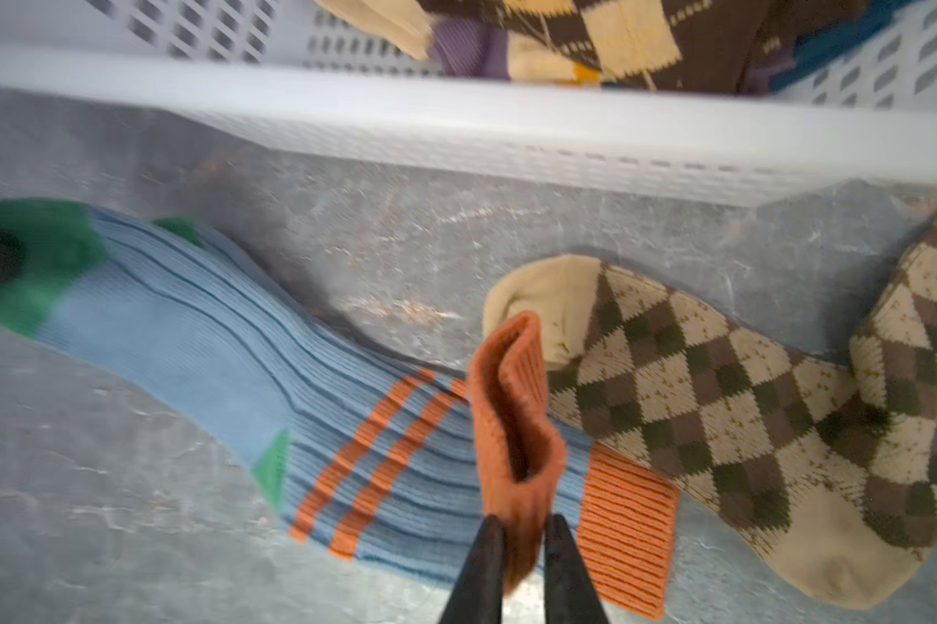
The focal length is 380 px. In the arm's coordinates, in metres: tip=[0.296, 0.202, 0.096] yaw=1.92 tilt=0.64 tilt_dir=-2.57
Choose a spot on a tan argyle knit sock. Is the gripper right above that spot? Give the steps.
Tan argyle knit sock: at (836, 464)
Going straight down, the gripper lands at: (521, 540)
Error right in the image ≈ 0.115 m
Error up in the image ≈ 0.009 m
Image right, in the arm's axes = (cos(yaw), sin(yaw)) = (cos(1.92), sin(1.92)) = (-0.342, 0.940)
Image up, in the arm's axes = (-sin(yaw), cos(yaw)) = (-0.940, -0.342)
Move = error right × image right + error up × image up = 0.115 × (-0.342, 0.940) + 0.009 × (-0.940, -0.342) = (-0.048, 0.105) m
New position = tip + move = (0.296, 0.202) + (-0.048, 0.105) = (0.248, 0.307) m
Distance to move = √((-0.048)² + 0.105²) = 0.115 m
Lined up (within 0.02 m)? 0.115 ≥ 0.02, so no
